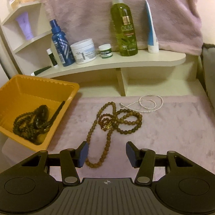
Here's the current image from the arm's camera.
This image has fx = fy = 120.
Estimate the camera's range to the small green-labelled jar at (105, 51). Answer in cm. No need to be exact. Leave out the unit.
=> 29
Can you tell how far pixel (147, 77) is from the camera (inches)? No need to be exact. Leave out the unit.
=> 15
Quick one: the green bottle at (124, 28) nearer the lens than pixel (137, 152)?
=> no
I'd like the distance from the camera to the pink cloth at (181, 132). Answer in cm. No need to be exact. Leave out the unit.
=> 20
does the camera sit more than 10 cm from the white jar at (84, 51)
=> yes
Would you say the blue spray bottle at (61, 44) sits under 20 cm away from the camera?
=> no
